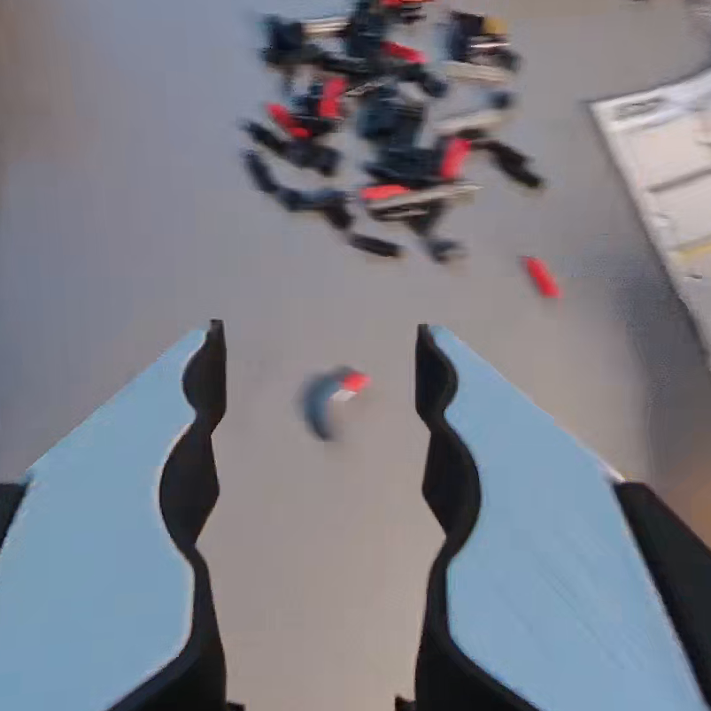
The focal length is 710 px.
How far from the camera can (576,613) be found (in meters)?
0.075

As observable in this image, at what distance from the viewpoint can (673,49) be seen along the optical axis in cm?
30.9

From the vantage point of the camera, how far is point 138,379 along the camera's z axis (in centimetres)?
11.1

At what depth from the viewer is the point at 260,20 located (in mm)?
278

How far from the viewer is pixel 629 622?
74 mm

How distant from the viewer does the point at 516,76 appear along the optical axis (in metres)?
0.292

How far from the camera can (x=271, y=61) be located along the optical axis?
0.899ft

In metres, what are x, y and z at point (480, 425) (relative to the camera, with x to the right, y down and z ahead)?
(0.018, 0.011, 0.104)

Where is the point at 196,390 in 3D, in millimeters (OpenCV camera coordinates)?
(-27, 6, 116)

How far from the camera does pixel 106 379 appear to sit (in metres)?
0.234

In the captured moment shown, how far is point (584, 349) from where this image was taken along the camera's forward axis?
0.877 ft
